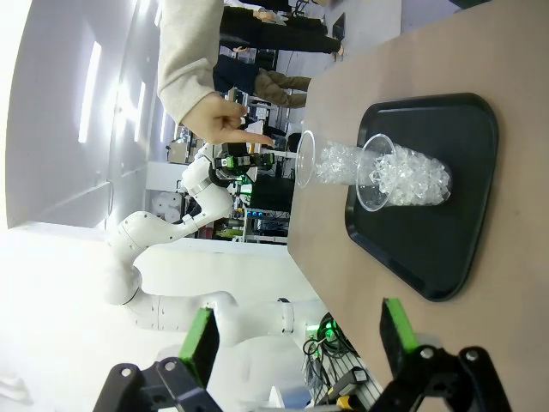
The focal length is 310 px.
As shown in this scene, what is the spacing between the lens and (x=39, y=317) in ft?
3.392

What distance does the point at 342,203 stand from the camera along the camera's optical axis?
665 millimetres

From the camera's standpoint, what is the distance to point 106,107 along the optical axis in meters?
3.165

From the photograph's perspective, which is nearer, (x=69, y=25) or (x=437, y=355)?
(x=437, y=355)

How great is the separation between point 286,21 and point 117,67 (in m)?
2.100

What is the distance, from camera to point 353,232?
1.937 ft

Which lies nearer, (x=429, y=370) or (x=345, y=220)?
(x=429, y=370)

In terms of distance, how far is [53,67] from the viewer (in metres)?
2.018

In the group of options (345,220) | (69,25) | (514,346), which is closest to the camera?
(514,346)

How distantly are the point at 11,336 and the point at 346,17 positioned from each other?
3.266 meters

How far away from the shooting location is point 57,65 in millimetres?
2064

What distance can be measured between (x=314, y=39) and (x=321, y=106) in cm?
187.8

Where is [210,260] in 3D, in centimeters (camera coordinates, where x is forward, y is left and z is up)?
(111.7, 20.2, -16.0)

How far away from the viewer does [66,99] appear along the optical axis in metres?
2.339

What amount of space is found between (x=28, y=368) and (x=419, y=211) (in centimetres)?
164.4

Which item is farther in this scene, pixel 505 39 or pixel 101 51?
pixel 101 51

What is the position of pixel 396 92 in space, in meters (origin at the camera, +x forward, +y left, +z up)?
(0.488, -0.230, 0.218)

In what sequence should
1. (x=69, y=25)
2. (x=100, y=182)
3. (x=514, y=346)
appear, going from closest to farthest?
(x=514, y=346), (x=69, y=25), (x=100, y=182)

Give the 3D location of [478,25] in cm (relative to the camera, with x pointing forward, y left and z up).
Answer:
(28.4, -27.8, 25.0)

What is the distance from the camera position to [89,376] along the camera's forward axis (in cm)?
108.0

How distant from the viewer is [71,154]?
2.613 meters

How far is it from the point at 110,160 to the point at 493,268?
12.959ft

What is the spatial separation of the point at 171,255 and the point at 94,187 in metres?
2.693
